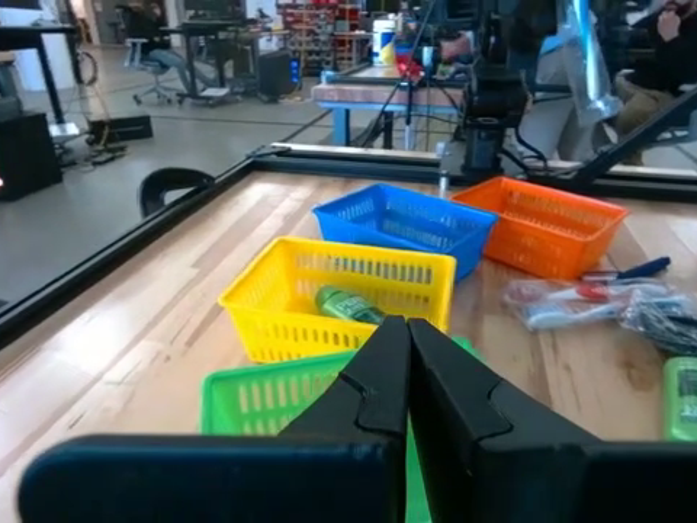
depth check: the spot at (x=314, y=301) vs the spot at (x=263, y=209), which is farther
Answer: The spot at (x=263, y=209) sits farther back.
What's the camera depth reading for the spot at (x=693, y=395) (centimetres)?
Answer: The depth is 27.4 centimeters.
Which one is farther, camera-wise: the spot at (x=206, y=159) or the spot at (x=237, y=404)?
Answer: The spot at (x=206, y=159) is the more distant one.
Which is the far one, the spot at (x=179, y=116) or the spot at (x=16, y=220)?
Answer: The spot at (x=179, y=116) is deeper.
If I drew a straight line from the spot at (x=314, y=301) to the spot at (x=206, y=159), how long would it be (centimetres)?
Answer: approx 329.5 centimeters
